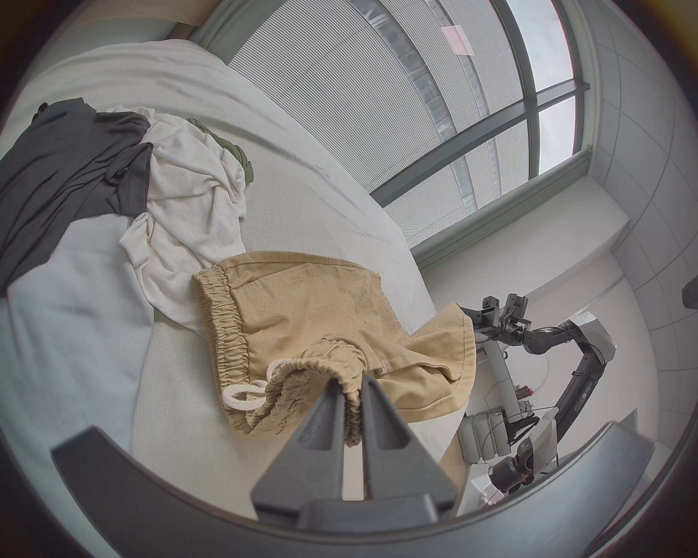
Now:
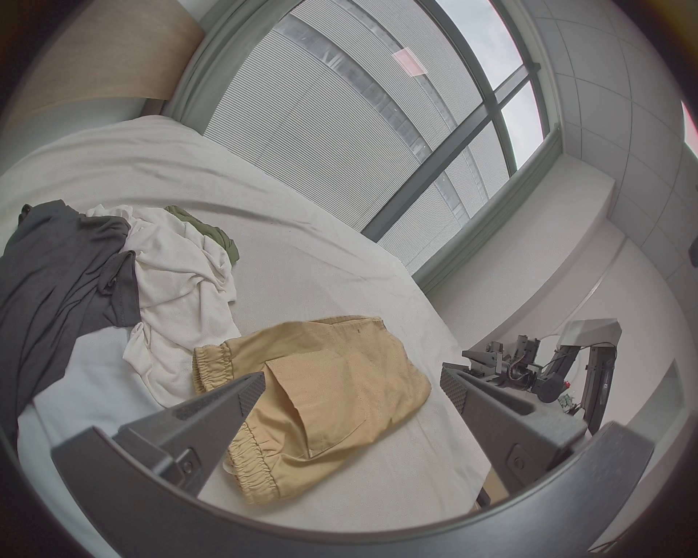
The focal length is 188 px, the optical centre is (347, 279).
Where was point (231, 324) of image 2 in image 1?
[238, 238]
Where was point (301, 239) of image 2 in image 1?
[313, 182]
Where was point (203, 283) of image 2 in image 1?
[218, 189]
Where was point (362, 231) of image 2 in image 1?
[371, 193]
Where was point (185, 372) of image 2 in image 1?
[184, 273]
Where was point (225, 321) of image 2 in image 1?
[233, 232]
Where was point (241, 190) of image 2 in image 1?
[261, 121]
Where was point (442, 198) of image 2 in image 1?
[455, 182]
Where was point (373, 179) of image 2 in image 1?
[393, 145]
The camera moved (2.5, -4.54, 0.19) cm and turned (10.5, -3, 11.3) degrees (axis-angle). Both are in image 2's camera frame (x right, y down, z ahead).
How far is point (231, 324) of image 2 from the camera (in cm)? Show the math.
Same point in image 1: (238, 238)
Lens distortion: too large to triangulate
Depth by eye ≈ 21.9 cm
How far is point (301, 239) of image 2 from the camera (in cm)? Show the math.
Same point in image 1: (313, 182)
Lens distortion: too large to triangulate
Depth by eye ≈ 57.4 cm
